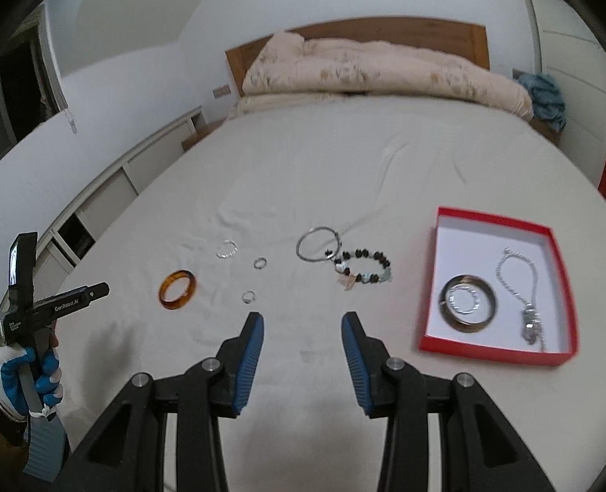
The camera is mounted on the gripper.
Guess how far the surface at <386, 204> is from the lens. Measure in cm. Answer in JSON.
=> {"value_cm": 39.8}
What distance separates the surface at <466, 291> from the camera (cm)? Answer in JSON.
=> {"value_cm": 24.4}
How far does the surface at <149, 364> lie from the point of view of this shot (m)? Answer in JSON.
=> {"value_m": 0.269}
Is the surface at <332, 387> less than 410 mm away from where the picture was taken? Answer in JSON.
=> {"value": true}
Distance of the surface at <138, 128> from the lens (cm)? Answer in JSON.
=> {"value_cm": 123.9}
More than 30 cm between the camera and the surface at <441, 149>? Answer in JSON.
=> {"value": true}
